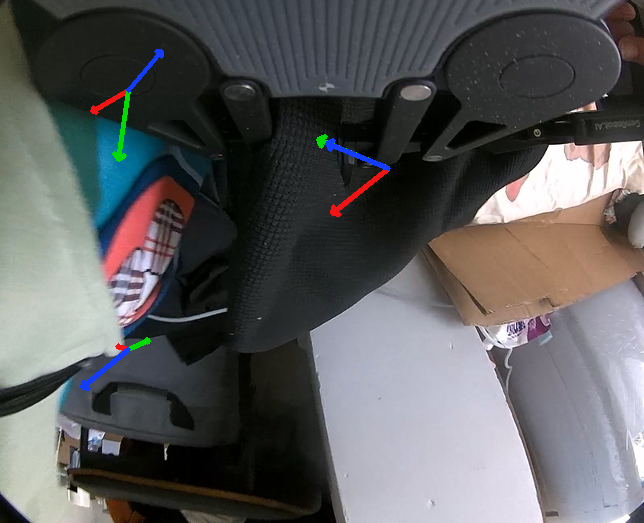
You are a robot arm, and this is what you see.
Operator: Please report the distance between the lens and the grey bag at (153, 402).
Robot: Roughly 39.3 cm
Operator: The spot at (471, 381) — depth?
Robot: Roughly 31.5 cm
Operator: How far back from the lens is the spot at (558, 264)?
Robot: Roughly 45.4 cm
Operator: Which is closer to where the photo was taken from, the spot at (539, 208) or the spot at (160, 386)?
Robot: The spot at (160, 386)
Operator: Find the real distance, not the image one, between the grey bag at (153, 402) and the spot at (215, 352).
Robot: Roughly 15.1 cm
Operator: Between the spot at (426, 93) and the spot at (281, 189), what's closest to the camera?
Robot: The spot at (426, 93)
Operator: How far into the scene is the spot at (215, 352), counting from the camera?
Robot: Roughly 48.3 cm
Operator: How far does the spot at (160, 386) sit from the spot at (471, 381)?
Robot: Roughly 47.6 cm
